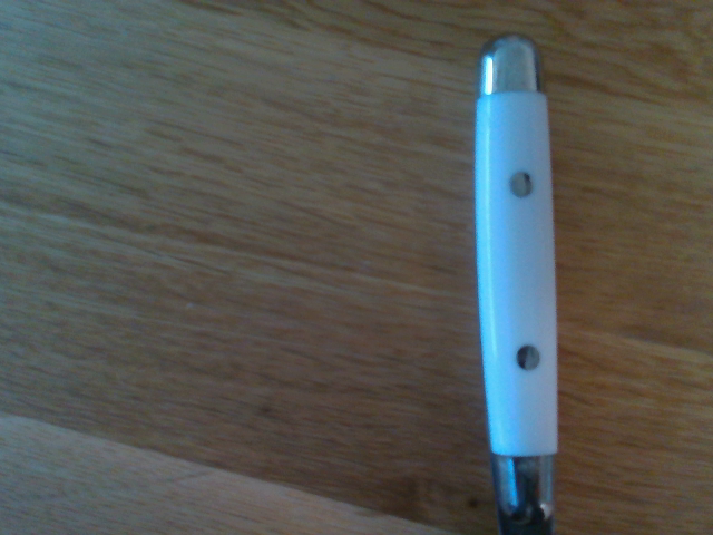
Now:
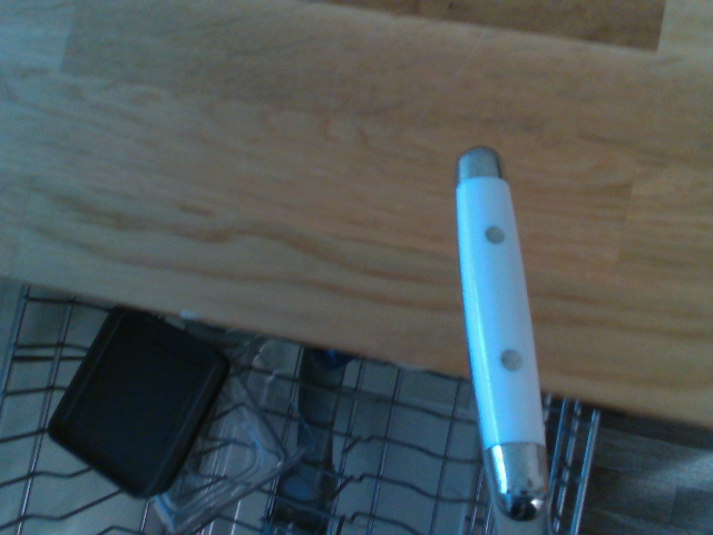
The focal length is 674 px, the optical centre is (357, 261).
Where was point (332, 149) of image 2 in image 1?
out of view
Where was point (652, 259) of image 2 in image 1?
out of view
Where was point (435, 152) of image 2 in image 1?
out of view
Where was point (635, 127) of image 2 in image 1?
out of view
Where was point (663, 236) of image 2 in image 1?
out of view
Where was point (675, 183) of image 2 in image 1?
out of view
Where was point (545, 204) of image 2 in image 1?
out of view
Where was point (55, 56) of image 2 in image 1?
out of view
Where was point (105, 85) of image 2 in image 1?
out of view
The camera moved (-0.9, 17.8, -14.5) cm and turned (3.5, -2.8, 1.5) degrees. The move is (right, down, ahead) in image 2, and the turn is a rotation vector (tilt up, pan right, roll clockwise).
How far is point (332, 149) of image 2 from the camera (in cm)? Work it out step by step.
In image 1: out of view, so can't triangulate
Estimated depth ≈ 28.6 cm
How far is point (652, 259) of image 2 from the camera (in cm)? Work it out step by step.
In image 1: out of view, so can't triangulate
Estimated depth ≈ 26.4 cm
